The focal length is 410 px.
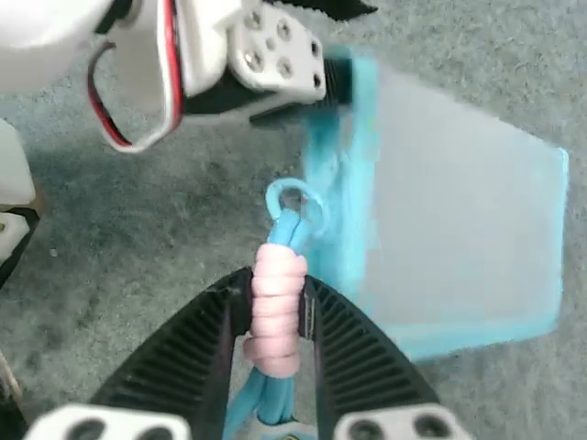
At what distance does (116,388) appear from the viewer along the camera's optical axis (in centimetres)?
8.1

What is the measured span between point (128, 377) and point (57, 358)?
18.1cm

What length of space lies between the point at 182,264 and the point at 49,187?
86 millimetres

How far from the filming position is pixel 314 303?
0.122 metres

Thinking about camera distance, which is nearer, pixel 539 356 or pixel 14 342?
pixel 14 342

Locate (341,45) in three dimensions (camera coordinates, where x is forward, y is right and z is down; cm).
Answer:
(28.5, 2.7, -12.0)

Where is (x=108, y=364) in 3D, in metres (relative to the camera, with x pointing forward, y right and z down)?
(0.233, -0.109, 0.081)

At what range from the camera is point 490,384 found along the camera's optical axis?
27.8 centimetres

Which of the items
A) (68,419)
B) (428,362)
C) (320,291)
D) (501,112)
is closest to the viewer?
(68,419)

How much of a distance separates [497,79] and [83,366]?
34.3cm

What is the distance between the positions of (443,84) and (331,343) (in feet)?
0.849

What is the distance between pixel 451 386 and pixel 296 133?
19.4 centimetres

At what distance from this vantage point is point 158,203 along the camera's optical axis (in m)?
0.247

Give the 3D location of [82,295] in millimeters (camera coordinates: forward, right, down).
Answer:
(233, -124, 42)

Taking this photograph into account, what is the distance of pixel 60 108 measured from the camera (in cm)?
24.1

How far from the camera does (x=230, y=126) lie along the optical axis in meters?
0.260

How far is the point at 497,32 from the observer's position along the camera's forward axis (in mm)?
325

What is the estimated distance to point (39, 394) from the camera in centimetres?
22.4

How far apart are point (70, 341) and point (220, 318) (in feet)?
0.548

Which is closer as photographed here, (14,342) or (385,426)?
(385,426)

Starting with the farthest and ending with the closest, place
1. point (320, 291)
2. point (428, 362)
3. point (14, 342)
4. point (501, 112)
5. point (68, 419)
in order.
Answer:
point (501, 112) > point (428, 362) > point (14, 342) > point (320, 291) > point (68, 419)

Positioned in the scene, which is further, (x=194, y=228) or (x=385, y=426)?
(x=194, y=228)

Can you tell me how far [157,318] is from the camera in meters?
0.240
